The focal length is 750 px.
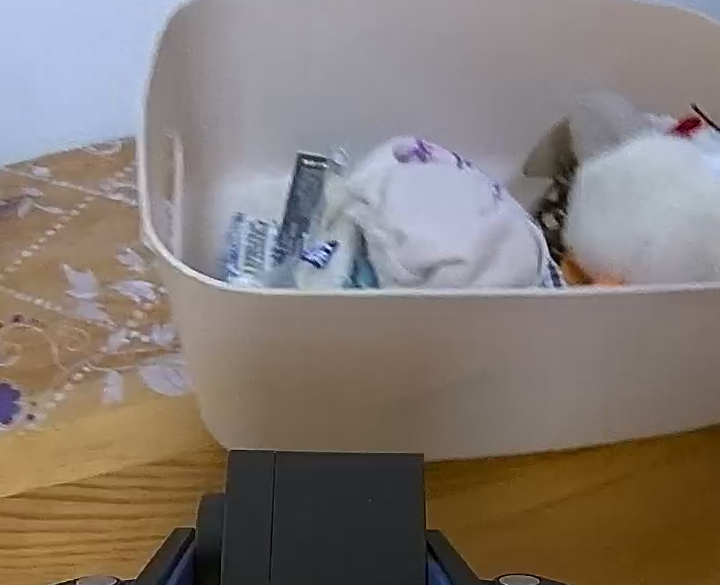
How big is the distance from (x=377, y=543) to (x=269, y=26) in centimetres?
28.1

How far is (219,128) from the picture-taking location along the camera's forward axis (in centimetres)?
36.8

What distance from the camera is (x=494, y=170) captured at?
420 mm

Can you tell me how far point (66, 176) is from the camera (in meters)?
0.415

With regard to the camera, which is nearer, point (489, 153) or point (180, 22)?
point (180, 22)

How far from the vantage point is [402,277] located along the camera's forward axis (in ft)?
0.873

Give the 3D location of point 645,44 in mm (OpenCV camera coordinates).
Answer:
(156, -137, 375)

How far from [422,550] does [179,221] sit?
0.213 metres

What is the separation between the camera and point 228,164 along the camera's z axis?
0.386 m

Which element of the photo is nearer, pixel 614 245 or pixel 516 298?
pixel 516 298

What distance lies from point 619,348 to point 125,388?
206mm

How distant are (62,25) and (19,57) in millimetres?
31

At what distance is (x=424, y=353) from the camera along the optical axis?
223 millimetres

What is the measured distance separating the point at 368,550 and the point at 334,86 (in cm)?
29.2

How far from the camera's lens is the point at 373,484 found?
131 millimetres

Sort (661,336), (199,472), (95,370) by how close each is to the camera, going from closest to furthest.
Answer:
1. (661,336)
2. (199,472)
3. (95,370)

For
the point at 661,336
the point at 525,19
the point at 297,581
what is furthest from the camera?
the point at 525,19

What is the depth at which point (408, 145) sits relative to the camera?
11.25 inches

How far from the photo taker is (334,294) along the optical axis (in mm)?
200

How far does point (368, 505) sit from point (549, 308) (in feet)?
0.335

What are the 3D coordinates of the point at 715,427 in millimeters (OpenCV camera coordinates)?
(169, 60, 324)

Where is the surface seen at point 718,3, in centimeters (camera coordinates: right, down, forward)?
(28.8, -23.6, 52.5)

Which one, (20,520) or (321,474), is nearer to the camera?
(321,474)
